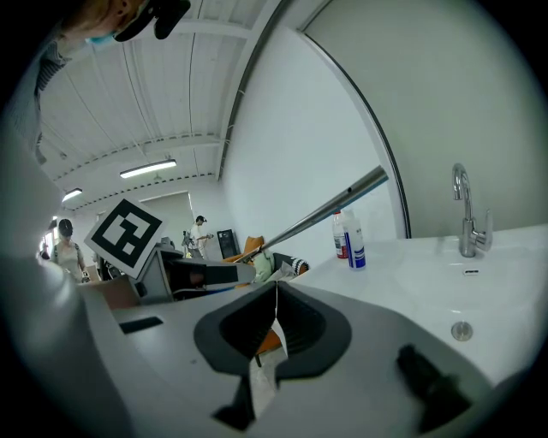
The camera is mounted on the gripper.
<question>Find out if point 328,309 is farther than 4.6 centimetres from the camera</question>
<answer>yes</answer>
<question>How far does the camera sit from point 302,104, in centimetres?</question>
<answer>Estimated at 64.2 centimetres.</answer>
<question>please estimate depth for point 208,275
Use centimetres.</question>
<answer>That's 12.7 centimetres.</answer>
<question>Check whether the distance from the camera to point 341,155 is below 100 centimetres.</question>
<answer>yes</answer>
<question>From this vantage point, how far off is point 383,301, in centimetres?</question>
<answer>20.5 centimetres or so.</answer>
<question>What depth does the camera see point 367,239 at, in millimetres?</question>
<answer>Roughly 506 millimetres.</answer>
